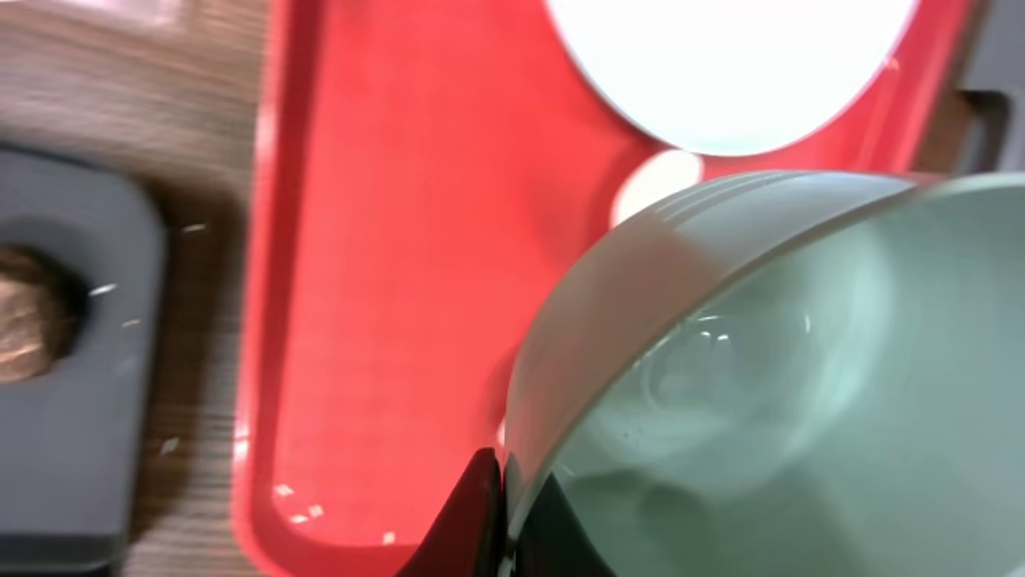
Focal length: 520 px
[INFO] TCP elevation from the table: 5.5 inches
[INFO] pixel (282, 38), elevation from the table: 0.7 inches
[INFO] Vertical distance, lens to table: 8.6 inches
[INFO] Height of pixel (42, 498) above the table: 0.0 inches
